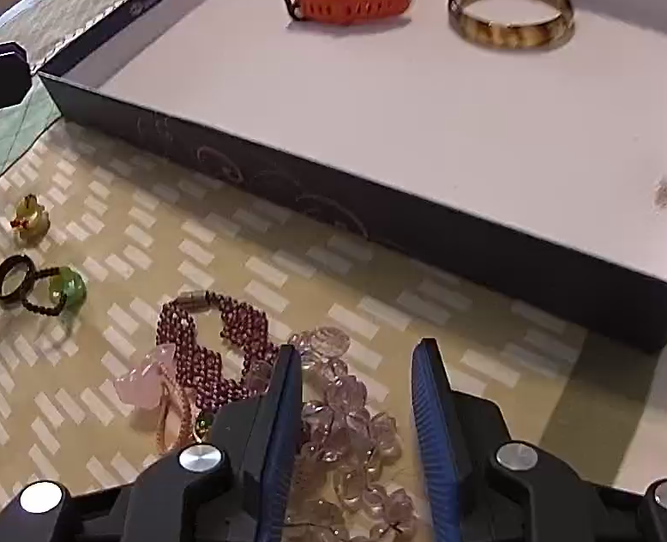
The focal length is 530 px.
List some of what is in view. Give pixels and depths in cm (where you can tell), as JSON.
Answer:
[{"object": "green-stone ring", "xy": [60, 290]}, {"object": "black ring", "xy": [13, 279]}, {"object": "yellow duck charm", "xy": [33, 219], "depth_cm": 19.8}, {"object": "purple beaded bracelet", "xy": [221, 333]}, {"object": "tortoiseshell bangle", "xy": [513, 13]}, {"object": "dark blue tray", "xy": [350, 213], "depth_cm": 15.7}]

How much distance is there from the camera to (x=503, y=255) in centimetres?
12.9

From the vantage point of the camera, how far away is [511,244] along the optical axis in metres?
0.124

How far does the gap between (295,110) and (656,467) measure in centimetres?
18.3

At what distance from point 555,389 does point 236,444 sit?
8.4cm

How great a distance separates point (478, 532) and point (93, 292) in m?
0.157

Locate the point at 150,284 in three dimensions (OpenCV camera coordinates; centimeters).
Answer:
(-6.3, 0.5, 17.5)

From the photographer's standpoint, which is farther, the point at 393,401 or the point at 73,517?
the point at 393,401

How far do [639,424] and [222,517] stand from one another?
0.341 feet

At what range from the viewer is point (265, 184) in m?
0.174

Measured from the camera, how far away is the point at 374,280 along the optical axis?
158 mm

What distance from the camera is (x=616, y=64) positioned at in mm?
190

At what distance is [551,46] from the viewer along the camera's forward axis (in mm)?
204

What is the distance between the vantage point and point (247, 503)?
0.246ft

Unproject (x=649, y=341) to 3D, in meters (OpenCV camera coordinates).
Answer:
(0.083, 0.020, 0.120)

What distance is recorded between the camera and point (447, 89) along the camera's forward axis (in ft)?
0.654

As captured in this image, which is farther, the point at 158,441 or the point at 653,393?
the point at 158,441

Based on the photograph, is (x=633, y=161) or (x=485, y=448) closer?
(x=485, y=448)
